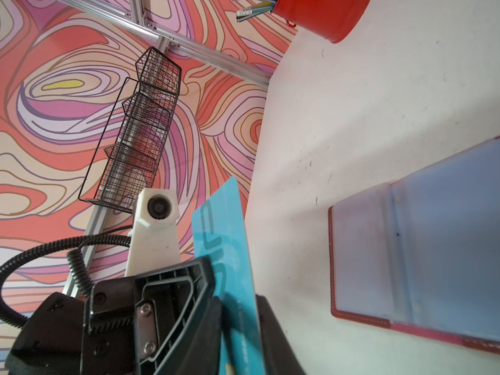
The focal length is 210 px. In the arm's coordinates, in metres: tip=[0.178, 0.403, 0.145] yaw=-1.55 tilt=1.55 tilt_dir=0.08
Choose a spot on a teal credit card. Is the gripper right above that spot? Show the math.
Teal credit card: pixel (224, 233)
Spot straight below the gripper: (461, 353)
Gap right in the image ≈ 0.021 m (measured in the arm's xy plane; from this camera angle, the point appears left of the landing spot)
Gap up in the image ≈ 0.019 m
Image right, in the arm's axes = (cos(yaw), sin(yaw)) = (cos(-1.55), sin(-1.55)) = (0.021, -1.000)
Image up, in the arm's axes = (-sin(yaw), cos(yaw)) = (1.000, 0.021)
Move = gap right × image right + gap up × image up = 0.021 × (0.021, -1.000) + 0.019 × (1.000, 0.021) = (0.019, -0.021) m
Goal = tip + move = (0.178, 0.403) + (0.019, -0.021) = (0.197, 0.382) m
Distance to move = √(0.019² + (-0.021)²) = 0.028 m
Lined up (within 0.02 m)? 0.028 ≥ 0.02, so no
